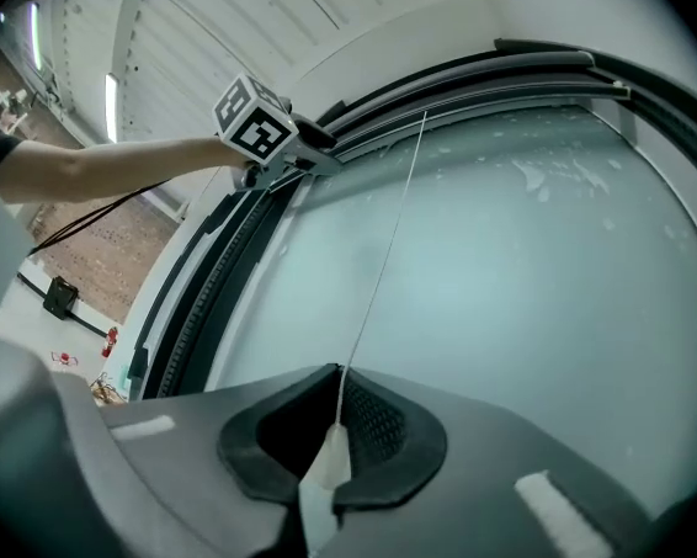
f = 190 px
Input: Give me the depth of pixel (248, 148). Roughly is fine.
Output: It's about 16 cm away.
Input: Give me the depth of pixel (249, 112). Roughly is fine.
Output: It's about 13 cm away.
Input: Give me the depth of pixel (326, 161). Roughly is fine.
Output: It's about 26 cm away.
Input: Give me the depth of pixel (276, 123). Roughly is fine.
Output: It's about 15 cm away.
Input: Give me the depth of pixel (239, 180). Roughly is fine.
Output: It's about 24 cm away.
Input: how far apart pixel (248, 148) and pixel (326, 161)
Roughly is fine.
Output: Somewhere around 13 cm.
